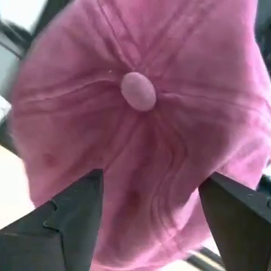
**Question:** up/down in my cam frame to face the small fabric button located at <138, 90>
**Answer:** up

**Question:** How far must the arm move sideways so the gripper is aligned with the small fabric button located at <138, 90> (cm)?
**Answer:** 0.8 centimetres to the left

